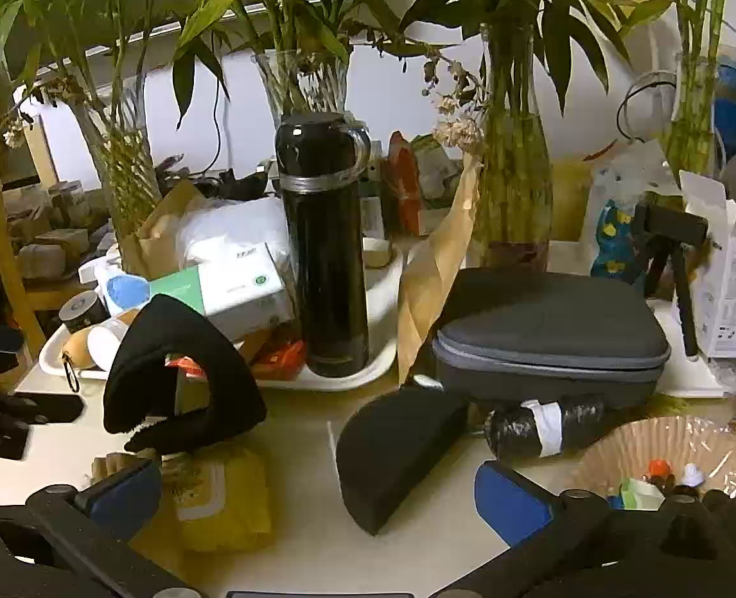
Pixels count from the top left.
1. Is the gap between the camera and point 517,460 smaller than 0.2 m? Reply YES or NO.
NO
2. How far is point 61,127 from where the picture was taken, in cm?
107.3 cm
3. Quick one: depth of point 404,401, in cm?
37.3 cm
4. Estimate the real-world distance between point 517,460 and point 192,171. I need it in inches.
40.3 in
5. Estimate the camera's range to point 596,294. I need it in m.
0.420 m
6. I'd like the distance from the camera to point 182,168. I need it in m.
0.993 m
